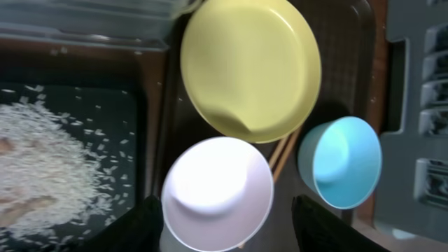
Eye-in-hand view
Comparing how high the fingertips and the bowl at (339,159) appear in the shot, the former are lower.
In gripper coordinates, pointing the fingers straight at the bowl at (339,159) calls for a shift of 17 cm to the right and 12 cm down.
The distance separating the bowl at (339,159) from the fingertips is 30 cm.
